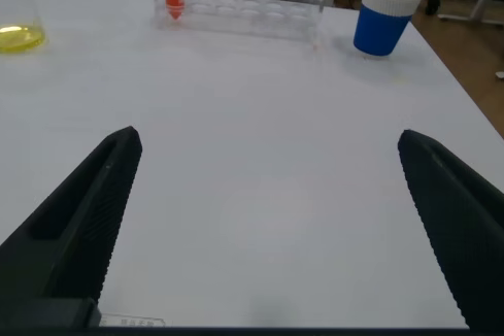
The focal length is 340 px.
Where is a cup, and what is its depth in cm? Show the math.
Pixel: (388, 9)
Edge pixels: (360, 13), (407, 22)
Size in pixels = sqrt((407 - 360)**2 + (22 - 13)**2) = 48 px
True size ~ 6.3 cm
Depth = focal length * true size / size in pixels = 340 * 6.3 / 48 = 44.6 cm
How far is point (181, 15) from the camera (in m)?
0.504
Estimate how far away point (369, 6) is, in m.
0.447
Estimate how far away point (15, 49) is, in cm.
41.2
